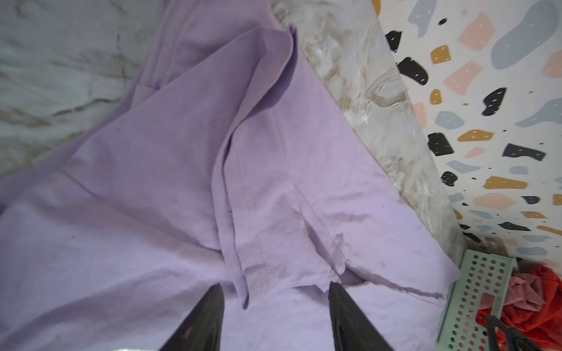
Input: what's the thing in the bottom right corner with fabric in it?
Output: a pale green basket with holes
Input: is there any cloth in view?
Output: yes, there is
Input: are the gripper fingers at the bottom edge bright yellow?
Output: no, they're black
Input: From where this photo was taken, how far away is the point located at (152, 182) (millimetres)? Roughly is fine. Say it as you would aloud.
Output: one hundred twenty-seven millimetres
